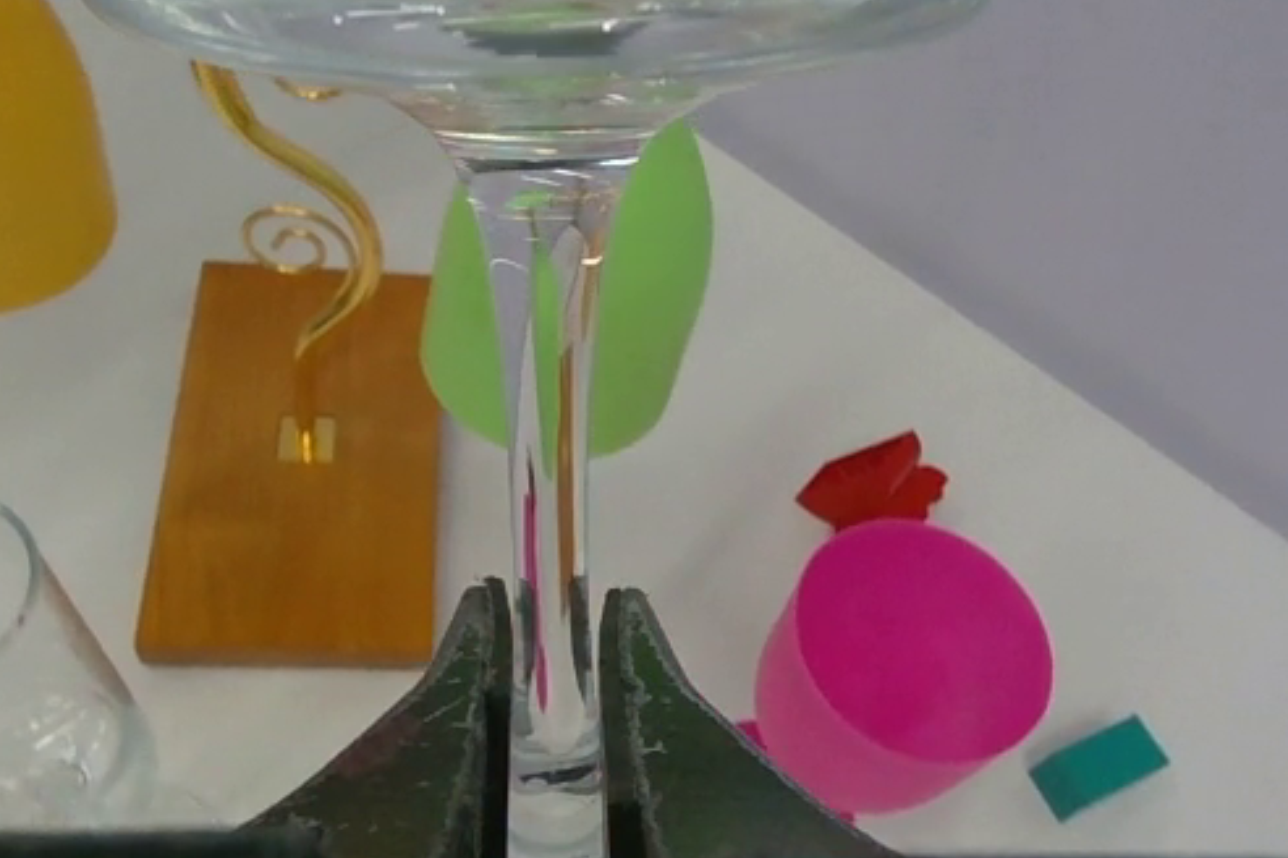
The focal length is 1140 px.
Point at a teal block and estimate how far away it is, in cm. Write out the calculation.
Location: (1111, 759)
Opposite edges: (1042, 794), (1152, 738)
Size in pixels = √((1152 - 1042)² + (794 - 738)²) = 123 px
Actual size ≈ 5.5 cm
Depth = focal length · actual size / size in pixels = 1140 · 5.5 / 123 = 51.0 cm
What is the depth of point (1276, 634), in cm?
57.6
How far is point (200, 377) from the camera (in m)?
0.530
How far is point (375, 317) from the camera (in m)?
0.567
